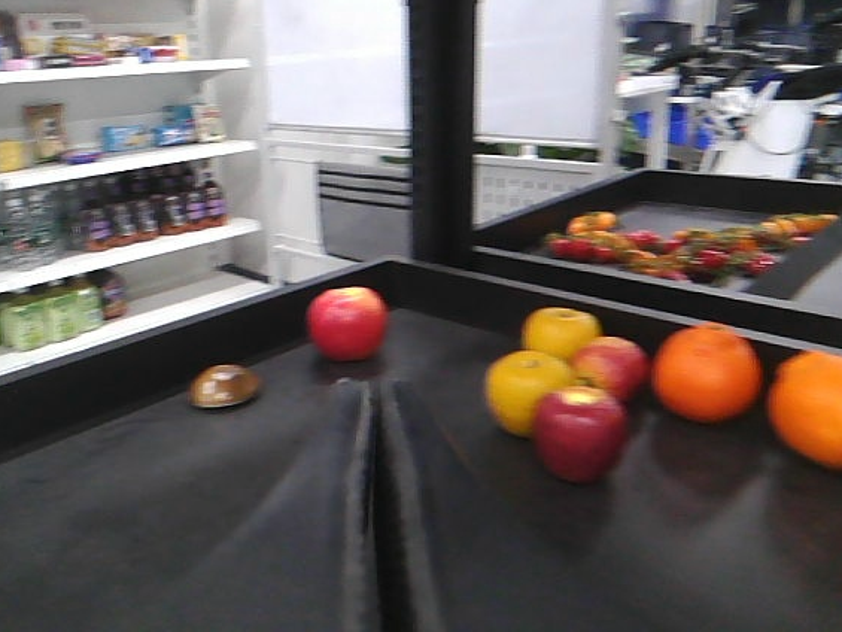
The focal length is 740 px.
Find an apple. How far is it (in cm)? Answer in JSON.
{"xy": [580, 424], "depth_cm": 60.9}
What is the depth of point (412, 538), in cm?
7.4
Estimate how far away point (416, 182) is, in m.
1.049
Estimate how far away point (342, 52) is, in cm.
209.2
